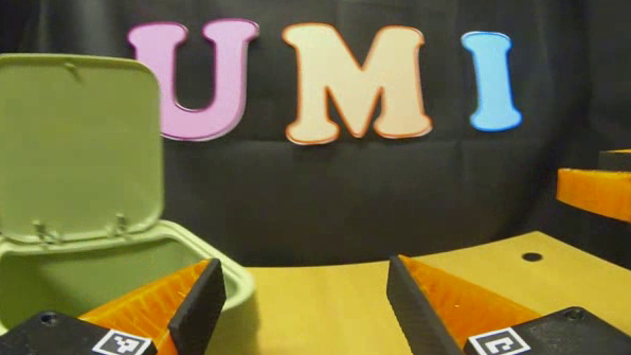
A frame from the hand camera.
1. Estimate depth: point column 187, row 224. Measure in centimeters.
74.1 centimeters
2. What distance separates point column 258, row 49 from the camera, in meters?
0.660 meters
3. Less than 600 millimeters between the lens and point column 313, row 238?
No
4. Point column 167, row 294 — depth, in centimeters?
11.4 centimeters
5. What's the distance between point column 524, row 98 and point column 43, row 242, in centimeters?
98.2 centimeters
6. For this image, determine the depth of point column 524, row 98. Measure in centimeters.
72.3 centimeters
